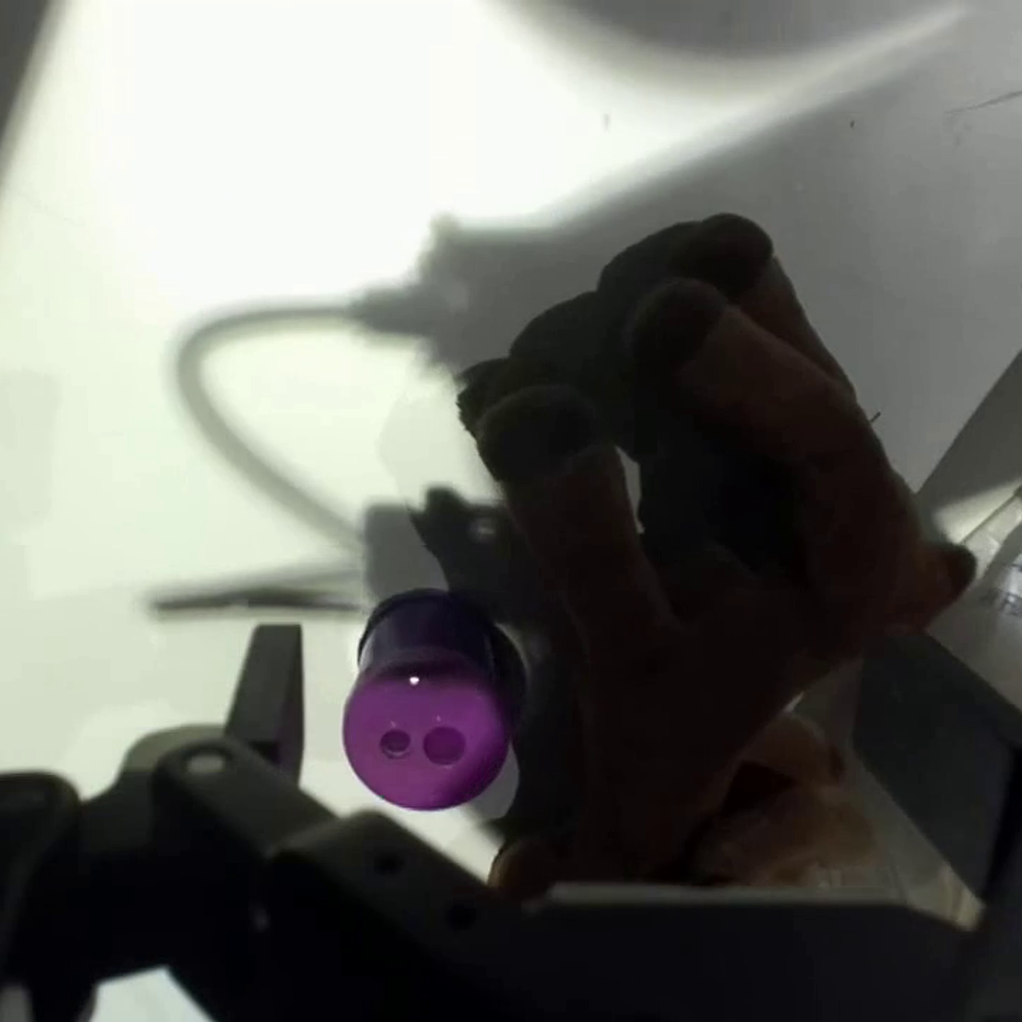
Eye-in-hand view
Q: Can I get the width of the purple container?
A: 1.7 inches
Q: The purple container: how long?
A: 2.6 inches
